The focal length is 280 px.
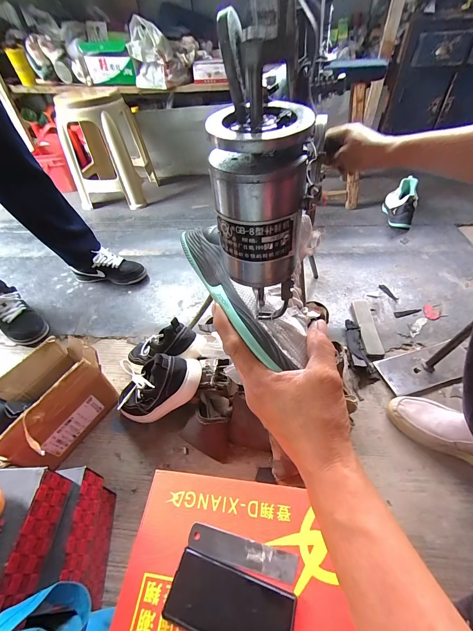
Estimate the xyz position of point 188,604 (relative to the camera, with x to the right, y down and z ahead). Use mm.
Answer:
(-62, 378, 362)

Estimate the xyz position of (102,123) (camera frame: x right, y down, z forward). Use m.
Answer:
(-0.513, -0.735, 1.059)

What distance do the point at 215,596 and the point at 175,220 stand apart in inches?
51.17

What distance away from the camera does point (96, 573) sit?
1.481ft

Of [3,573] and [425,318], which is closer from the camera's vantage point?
[3,573]

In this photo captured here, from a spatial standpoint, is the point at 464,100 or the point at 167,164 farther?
the point at 167,164

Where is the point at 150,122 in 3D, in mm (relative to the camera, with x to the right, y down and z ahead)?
(-398, -889, 1278)

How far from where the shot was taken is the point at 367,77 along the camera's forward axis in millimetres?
1038

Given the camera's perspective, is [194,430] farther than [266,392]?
Yes

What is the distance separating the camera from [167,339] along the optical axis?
0.63 meters

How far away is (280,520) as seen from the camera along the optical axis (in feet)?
1.40

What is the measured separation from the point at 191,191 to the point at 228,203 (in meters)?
1.50

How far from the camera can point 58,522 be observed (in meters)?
0.40

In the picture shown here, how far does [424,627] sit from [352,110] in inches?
52.25

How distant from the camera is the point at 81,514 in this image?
0.43 m

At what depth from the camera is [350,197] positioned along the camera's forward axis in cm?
122.5

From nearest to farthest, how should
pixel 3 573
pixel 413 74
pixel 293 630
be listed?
pixel 3 573 → pixel 293 630 → pixel 413 74

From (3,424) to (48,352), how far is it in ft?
0.49

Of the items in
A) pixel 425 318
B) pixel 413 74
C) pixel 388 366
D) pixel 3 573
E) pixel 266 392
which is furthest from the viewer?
pixel 413 74

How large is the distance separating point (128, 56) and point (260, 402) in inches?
56.01

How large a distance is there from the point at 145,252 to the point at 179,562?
1013 millimetres

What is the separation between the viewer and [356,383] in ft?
2.33

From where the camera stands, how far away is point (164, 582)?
384 mm
